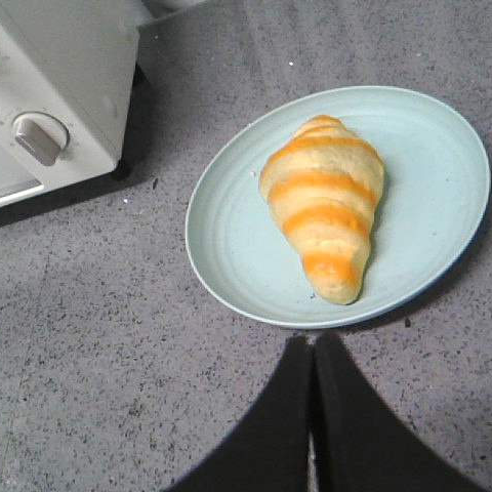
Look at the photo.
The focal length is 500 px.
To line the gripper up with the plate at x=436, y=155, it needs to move 8.4 cm right.
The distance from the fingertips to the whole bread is 18.6 cm.
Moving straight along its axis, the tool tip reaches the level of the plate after 24.0 cm.
